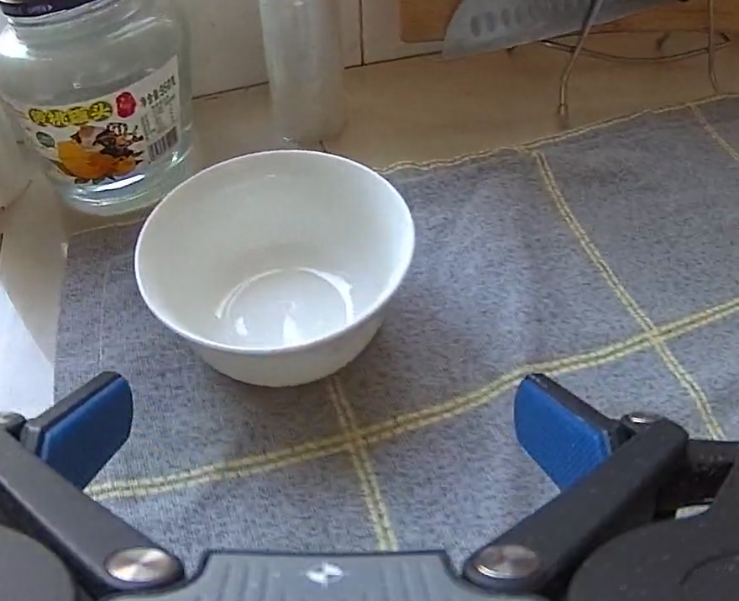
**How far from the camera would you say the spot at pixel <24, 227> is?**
Its depth is about 33.3 cm.

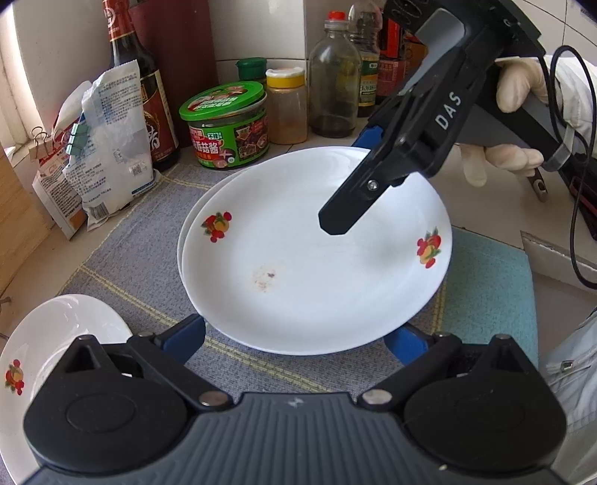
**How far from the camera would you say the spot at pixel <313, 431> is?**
Its depth is about 4.9 cm.

